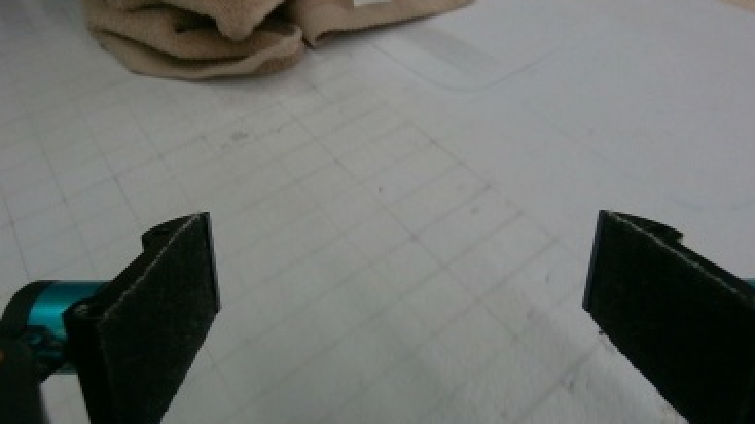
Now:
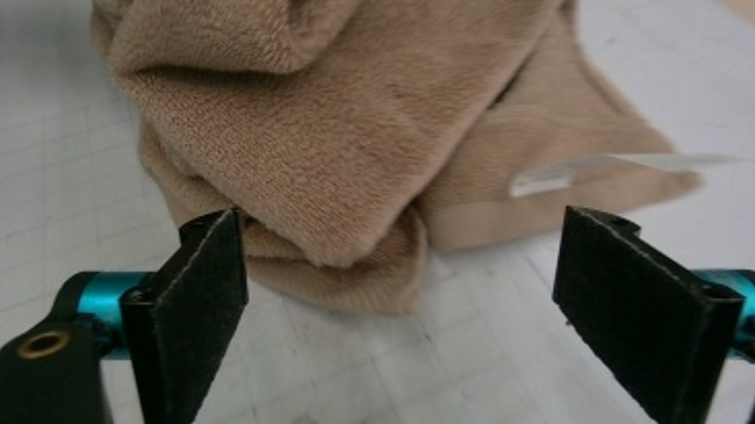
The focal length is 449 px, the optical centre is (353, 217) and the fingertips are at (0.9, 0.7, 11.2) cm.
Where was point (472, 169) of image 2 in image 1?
out of view
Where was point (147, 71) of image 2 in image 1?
out of view
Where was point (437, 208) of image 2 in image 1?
[305, 12]
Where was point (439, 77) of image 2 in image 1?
out of view
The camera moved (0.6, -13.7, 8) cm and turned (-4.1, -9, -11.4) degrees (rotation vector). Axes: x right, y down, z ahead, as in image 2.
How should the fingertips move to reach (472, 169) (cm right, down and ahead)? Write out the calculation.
In image 1: out of view, so can't triangulate
Depth by eye ~ 18.9 cm
Right of the camera = (x - centre x) * depth / focal length = (472 - 353) * 18.9 / 449 = 5.0 cm
Down from the camera = (y - centre y) * depth / focal length = (169 - 217) * 18.9 / 449 = -2.0 cm
From the fingertips = (right, down, depth) - fingertips = (5.0, -2.0, 18.9) - (0.9, 0.7, 11.2) = (4.1, -2.7, 7.7) cm
Between the fingers? no
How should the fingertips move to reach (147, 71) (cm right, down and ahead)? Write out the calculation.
In image 1: out of view, so can't triangulate
Depth by eye ~ 18.0 cm
Right of the camera = (x - centre x) * depth / focal length = (147 - 353) * 18.0 / 449 = -8.3 cm
Down from the camera = (y - centre y) * depth / focal length = (71 - 217) * 18.0 / 449 = -5.9 cm
From the fingertips = (right, down, depth) - fingertips = (-8.3, -5.9, 18.0) - (0.9, 0.7, 11.2) = (-9.2, -6.6, 6.8) cm
Between the fingers? no
